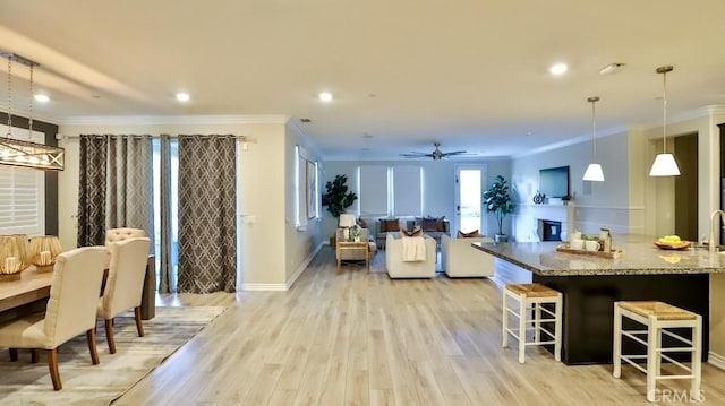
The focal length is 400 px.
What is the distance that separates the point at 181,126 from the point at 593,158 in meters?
7.30

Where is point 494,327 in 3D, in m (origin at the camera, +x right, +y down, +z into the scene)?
(1.38, 1.30, 4.21)

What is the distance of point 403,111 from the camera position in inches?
216

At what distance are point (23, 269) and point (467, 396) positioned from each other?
3563 mm

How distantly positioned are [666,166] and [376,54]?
9.50ft

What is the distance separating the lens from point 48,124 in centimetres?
569

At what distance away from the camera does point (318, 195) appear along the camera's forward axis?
1062 cm

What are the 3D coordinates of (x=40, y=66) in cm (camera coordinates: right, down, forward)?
(-292, -124, 364)

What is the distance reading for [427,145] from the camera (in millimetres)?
8906

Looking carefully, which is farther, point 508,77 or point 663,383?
point 508,77

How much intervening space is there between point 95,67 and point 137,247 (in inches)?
66.6

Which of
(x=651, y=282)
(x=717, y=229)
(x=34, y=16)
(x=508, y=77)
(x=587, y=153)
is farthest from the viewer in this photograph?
(x=587, y=153)

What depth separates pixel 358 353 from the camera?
3.53 m

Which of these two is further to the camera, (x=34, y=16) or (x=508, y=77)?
(x=508, y=77)

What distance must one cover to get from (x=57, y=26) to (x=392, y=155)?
8.75 meters

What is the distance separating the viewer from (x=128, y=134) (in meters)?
5.89

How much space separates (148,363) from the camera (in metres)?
3.33

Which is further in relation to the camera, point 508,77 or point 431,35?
point 508,77

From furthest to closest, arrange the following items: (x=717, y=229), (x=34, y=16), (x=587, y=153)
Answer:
(x=587, y=153) > (x=717, y=229) > (x=34, y=16)

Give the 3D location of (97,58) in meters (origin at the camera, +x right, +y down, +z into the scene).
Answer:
(-2.26, -1.24, 3.44)

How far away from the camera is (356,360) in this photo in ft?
11.1

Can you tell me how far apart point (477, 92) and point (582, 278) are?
230cm

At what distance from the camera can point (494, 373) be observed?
311 cm
